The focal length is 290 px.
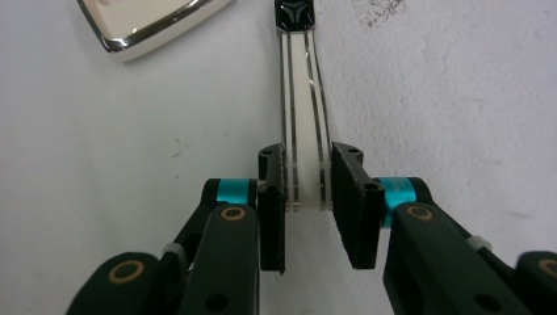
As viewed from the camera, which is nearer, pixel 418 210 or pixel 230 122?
pixel 418 210

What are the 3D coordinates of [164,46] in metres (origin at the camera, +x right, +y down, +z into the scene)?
(-0.050, -0.049, 0.125)

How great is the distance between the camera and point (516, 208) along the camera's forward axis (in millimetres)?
114

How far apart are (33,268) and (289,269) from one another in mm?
102

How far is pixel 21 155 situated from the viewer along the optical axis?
0.119 metres

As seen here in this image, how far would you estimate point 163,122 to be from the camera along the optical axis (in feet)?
0.395

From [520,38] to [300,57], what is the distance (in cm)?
10.2

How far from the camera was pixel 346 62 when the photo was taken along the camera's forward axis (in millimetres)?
123

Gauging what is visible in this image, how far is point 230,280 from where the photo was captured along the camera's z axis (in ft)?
0.159

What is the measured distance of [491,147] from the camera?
0.118 meters

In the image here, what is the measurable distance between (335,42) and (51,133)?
127 millimetres

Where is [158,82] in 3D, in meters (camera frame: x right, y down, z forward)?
(-0.052, -0.032, 0.123)

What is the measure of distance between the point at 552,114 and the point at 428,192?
9.3 cm

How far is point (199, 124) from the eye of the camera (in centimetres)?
12.0

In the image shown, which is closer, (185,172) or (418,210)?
(418,210)

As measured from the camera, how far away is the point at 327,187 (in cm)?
8.9

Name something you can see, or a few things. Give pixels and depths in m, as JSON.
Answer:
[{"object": "strap", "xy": [302, 118], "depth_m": 0.096}, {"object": "fob", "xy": [150, 21], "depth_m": 0.121}]
